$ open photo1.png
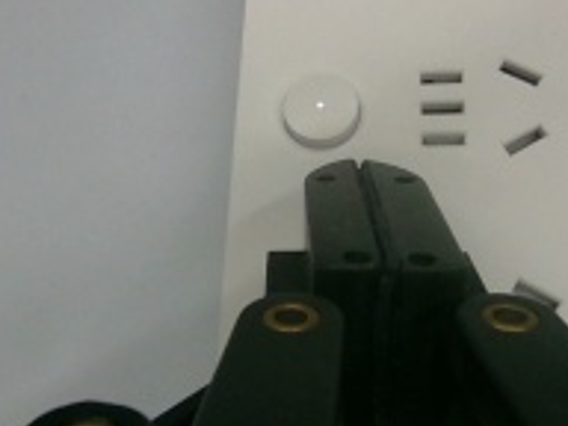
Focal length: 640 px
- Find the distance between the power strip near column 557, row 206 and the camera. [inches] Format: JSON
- {"value_in": 4.4}
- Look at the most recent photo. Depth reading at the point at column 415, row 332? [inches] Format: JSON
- {"value_in": 3.1}
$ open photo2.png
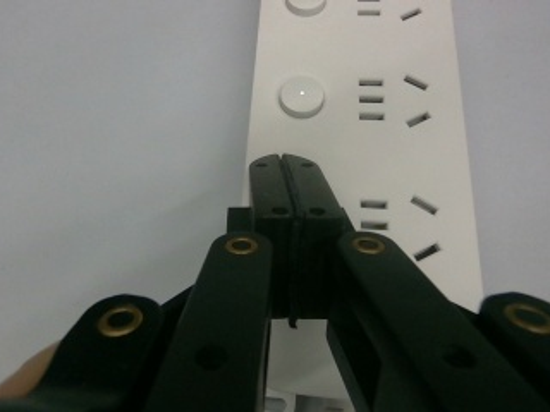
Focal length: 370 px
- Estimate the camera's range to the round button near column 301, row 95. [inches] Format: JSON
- {"value_in": 4.9}
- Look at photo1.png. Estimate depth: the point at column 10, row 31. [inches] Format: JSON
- {"value_in": 7.4}
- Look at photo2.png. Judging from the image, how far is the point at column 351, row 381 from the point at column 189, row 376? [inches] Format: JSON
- {"value_in": 1.5}
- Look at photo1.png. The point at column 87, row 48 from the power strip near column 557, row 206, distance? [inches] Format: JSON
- {"value_in": 5.1}
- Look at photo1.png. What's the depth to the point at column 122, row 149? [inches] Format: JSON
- {"value_in": 6.5}
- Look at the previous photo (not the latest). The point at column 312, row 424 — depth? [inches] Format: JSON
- {"value_in": 2.3}
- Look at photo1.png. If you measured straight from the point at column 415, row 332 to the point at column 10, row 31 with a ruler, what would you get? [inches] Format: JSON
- {"value_in": 6.2}
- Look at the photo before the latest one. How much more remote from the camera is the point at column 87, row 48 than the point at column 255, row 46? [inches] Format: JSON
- {"value_in": 1.8}
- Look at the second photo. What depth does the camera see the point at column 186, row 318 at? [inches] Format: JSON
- {"value_in": 2.2}
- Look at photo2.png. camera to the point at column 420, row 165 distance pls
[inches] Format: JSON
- {"value_in": 4.6}
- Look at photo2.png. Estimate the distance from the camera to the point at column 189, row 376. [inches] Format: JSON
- {"value_in": 1.9}
